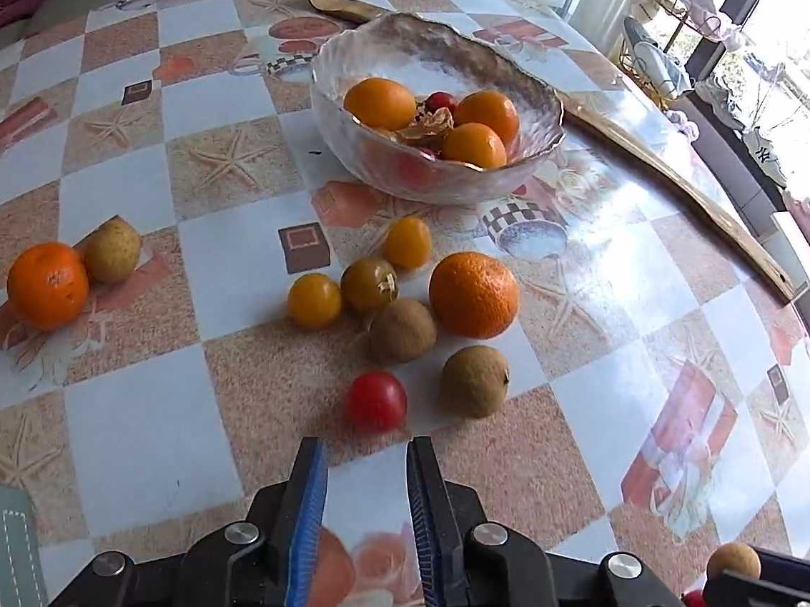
(1) Is the kiwi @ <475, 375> less broad than 1 centimetre?
[A] No [B] Yes
Solution: [A]
(2) To move the brown fruit @ <404, 330> onto the spot where the small red tomato @ <376, 398> is, which way and how far in camera left/right, up/down and forward/back?
[A] left 1.0 centimetres, down 2.3 centimetres and back 0.8 centimetres [B] left 1.0 centimetres, up 2.3 centimetres and back 0.8 centimetres
Solution: [A]
(3) To reach the red cherry tomato @ <440, 101> in this image, which way should the brown fruit @ <404, 330> go vertically?
[A] up [B] down
Solution: [A]
(4) Is the brown fruit @ <404, 330> broader than 1 centimetre?
[A] No [B] Yes
Solution: [B]
